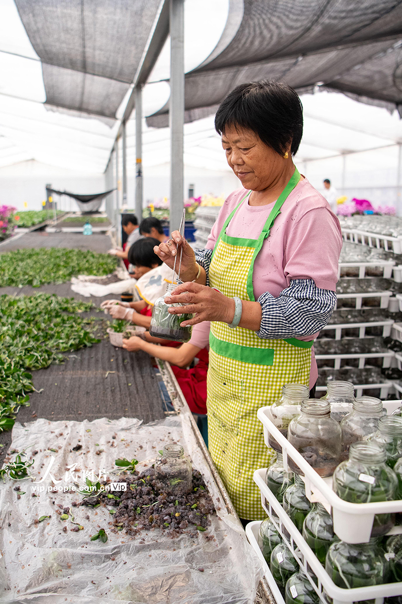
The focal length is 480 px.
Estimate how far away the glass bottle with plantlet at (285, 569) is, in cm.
123.3
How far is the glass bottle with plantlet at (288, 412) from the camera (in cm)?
129.3
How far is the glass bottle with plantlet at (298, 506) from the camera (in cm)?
117.7
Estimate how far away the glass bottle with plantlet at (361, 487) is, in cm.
91.6
